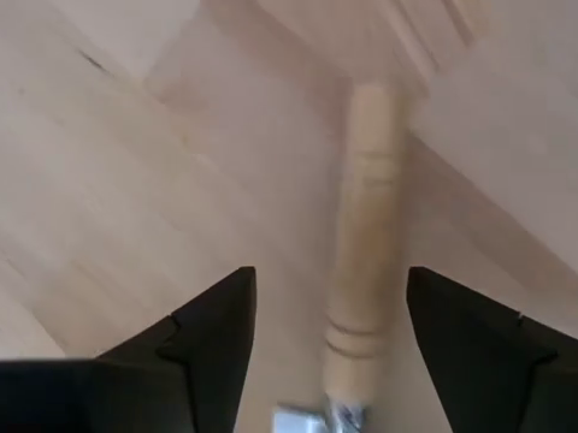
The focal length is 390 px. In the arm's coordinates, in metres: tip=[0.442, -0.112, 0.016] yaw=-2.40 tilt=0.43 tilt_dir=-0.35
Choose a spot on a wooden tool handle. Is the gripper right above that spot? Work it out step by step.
Wooden tool handle: at (366, 229)
Spot straight below the gripper: (342, 279)
Error right in the picture ≈ 0.008 m
Error up in the picture ≈ 0.017 m
Picture right, in the arm's axes = (cos(yaw), sin(yaw)) = (cos(-2.40), sin(-2.40)) = (-0.737, -0.675)
Picture up, in the arm's axes = (-sin(yaw), cos(yaw)) = (0.675, -0.737)
Move = error right × picture right + error up × picture up = 0.008 × (-0.737, -0.675) + 0.017 × (0.675, -0.737) = (0.006, -0.018) m
Target = tip + move = (0.442, -0.112) + (0.006, -0.018) = (0.448, -0.130) m
Length of the move = √(0.006² + (-0.018)²) = 0.019 m
Lined up (within 0.02 m)? 0.019 < 0.02, so yes
